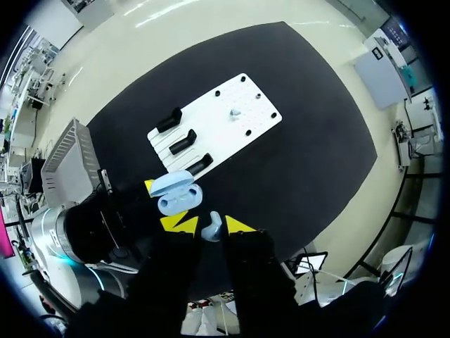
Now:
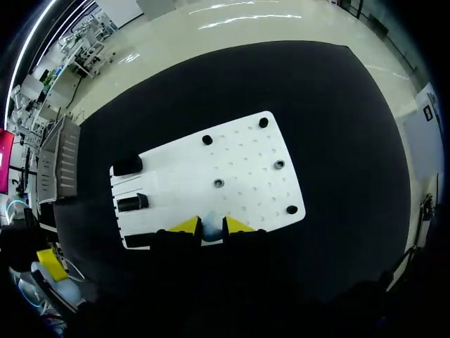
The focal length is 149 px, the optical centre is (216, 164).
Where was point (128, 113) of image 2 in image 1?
[146, 95]
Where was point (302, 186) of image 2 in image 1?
[274, 103]
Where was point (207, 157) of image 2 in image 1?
[220, 102]
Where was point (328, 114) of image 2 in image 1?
[276, 67]
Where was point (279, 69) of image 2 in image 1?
[241, 49]
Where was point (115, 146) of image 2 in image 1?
[144, 119]
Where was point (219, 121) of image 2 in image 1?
[219, 83]
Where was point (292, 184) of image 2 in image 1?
[268, 103]
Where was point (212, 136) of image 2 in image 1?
[220, 90]
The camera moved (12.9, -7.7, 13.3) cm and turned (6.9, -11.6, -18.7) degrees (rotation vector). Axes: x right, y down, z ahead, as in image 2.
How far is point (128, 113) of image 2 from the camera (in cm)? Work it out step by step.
In image 1: (146, 95)
Lens distortion: too large to triangulate
Depth by eye ≈ 25.7 cm
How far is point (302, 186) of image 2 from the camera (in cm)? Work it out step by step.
In image 1: (274, 103)
Lens distortion: too large to triangulate
Depth by eye ≈ 17.4 cm
